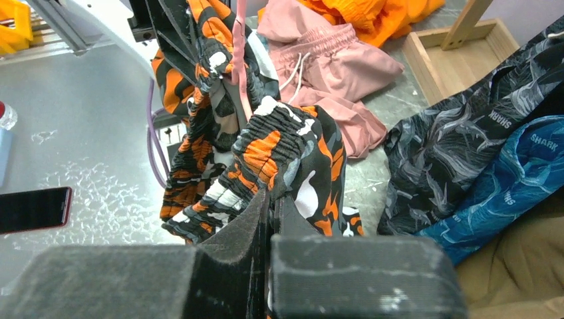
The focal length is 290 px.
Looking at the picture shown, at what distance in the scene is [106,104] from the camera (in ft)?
2.050

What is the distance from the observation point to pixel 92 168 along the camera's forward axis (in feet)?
1.865

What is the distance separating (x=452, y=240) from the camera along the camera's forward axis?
1.317 ft

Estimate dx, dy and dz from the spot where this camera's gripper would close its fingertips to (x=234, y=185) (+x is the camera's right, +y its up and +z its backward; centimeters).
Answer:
(-2.4, 0.3, -1.3)

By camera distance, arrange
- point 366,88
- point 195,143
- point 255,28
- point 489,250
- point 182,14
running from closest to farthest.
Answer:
point 182,14 < point 195,143 < point 489,250 < point 366,88 < point 255,28

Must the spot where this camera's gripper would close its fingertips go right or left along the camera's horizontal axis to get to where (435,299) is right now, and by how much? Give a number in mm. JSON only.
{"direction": "right", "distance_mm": 21}

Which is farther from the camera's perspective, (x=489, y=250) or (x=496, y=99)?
(x=489, y=250)

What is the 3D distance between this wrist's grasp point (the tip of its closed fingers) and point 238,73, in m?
0.070

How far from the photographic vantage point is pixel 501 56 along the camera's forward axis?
27.08 inches

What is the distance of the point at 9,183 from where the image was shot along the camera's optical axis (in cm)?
55.4

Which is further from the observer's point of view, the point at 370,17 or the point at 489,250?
the point at 370,17

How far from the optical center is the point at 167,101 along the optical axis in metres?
0.246

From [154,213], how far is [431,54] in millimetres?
717

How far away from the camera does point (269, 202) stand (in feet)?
0.391

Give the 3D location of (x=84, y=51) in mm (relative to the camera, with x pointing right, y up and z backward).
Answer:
(-482, 254, -679)

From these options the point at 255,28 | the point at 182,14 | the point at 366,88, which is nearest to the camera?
the point at 182,14

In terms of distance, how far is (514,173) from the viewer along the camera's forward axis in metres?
0.322

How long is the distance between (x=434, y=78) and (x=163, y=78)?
1.872 ft

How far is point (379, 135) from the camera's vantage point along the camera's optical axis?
597 millimetres

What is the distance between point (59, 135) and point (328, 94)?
0.565 meters

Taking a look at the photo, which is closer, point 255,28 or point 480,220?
point 480,220

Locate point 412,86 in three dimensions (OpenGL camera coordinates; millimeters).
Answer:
(290, 167, -668)

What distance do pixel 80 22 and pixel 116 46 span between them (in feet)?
0.268

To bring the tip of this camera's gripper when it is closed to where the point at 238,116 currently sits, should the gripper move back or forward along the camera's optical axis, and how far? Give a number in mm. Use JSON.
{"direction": "forward", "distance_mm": 44}

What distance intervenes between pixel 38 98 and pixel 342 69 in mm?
659

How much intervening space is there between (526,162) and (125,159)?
0.643 meters

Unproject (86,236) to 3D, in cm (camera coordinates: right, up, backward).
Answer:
(-36.6, -14.2, -52.0)
